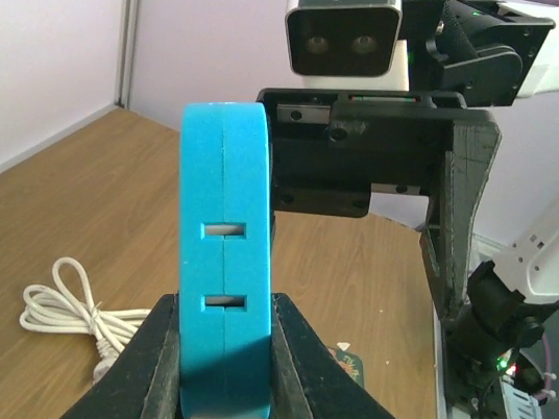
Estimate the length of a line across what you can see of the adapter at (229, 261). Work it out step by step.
Physical span ≈ 1.6 cm
Edge pixels: (179, 261), (270, 261)
Span in pixels = 270 − 179 = 91 px
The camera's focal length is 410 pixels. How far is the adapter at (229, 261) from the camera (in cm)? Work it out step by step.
Distance = focal length × physical span ÷ span in pixels = 410 × 1.6 ÷ 91 = 7.2 cm
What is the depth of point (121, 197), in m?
0.679
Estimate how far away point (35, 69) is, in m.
0.681
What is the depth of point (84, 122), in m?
0.852
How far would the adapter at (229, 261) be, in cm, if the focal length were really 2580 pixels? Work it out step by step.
Distance = focal length × physical span ÷ span in pixels = 2580 × 1.6 ÷ 91 = 45.4 cm
